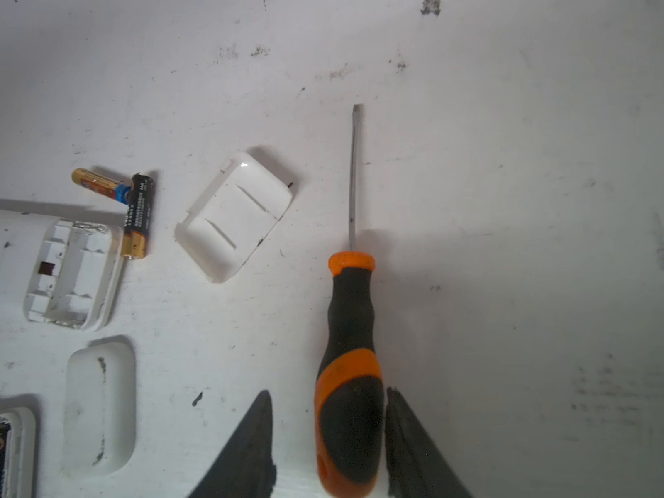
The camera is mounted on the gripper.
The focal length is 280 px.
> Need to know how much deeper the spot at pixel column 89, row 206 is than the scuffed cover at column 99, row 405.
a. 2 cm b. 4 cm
b. 4 cm
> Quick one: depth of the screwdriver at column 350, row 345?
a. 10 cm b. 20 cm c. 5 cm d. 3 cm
a. 10 cm
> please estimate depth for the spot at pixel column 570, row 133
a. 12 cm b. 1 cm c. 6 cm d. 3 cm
a. 12 cm
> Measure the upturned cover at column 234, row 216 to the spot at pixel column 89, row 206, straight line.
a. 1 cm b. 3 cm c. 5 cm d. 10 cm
d. 10 cm
